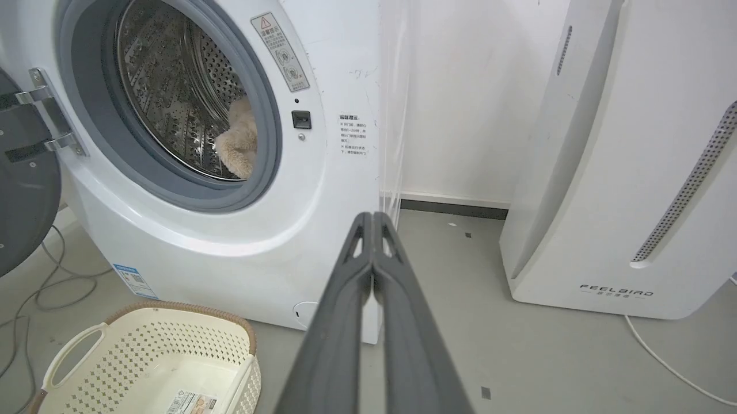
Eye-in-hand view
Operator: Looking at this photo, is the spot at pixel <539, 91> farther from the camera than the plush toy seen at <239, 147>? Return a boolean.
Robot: True
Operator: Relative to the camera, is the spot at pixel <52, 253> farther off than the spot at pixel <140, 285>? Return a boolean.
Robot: True
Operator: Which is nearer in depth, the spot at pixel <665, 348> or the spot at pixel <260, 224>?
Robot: The spot at pixel <260, 224>
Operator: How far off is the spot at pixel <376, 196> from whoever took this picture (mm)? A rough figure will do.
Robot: 362 millimeters
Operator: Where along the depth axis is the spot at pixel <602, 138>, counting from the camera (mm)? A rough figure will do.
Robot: 412 millimeters
